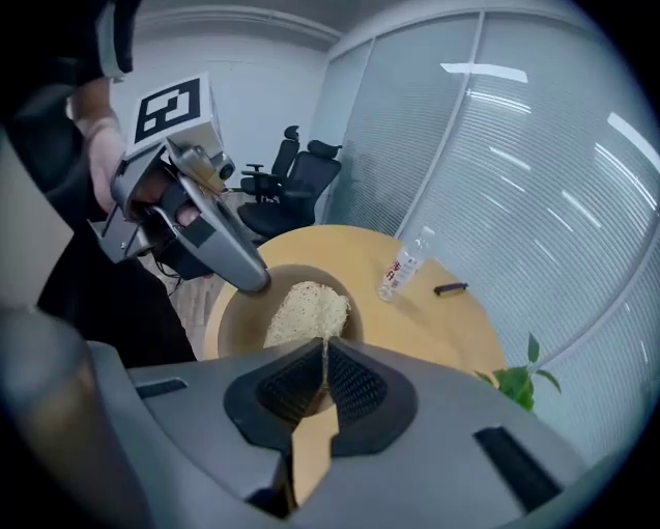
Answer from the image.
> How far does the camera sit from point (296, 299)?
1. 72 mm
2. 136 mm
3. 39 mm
2.
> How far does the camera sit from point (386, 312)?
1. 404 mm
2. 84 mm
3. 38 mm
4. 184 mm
1.
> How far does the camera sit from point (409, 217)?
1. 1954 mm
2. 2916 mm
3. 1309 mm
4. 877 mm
4.
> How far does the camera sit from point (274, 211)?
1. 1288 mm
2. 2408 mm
1.
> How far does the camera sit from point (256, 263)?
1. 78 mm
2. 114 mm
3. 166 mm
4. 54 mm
2.
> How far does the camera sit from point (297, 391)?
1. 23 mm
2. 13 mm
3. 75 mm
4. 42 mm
3.
